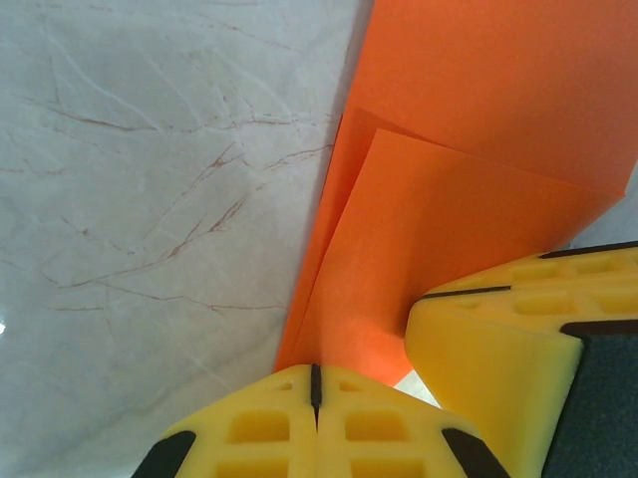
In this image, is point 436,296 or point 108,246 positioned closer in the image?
point 108,246

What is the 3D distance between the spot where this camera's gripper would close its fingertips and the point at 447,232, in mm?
48

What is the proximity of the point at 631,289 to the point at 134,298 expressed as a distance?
3.63 inches

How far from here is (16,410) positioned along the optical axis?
71 millimetres

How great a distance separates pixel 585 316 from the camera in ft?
0.218

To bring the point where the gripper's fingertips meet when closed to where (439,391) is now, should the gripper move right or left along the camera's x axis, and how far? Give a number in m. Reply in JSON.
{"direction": "right", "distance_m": 0.027}

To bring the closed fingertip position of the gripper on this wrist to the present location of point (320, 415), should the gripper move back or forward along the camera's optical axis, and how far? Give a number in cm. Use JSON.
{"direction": "back", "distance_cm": 2.5}

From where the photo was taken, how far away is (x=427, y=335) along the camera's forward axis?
8.9 centimetres

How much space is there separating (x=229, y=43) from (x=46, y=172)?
3.7cm

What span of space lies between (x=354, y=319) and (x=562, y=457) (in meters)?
0.046

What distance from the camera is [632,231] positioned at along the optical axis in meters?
0.123

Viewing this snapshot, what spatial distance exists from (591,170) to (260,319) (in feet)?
0.323

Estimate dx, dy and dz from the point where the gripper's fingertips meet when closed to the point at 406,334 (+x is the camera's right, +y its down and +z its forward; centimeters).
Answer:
(2.2, -1.2, 0.3)

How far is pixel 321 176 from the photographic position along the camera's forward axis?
8.0 centimetres

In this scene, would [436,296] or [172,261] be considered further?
[436,296]

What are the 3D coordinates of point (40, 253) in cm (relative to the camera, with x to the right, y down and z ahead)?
(-4.6, 0.2, 6.5)

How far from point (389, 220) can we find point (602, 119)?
0.222 ft

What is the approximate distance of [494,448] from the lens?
0.073 m

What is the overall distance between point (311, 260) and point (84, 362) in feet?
0.158

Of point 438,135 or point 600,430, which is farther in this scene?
point 438,135

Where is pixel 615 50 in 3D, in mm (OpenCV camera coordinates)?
(75, -47, 97)

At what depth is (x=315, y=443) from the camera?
0.198ft

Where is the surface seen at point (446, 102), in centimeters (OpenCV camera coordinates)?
(2.9, -3.0, 8.5)

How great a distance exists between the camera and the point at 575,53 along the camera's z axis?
93 millimetres

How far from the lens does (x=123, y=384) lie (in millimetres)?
77
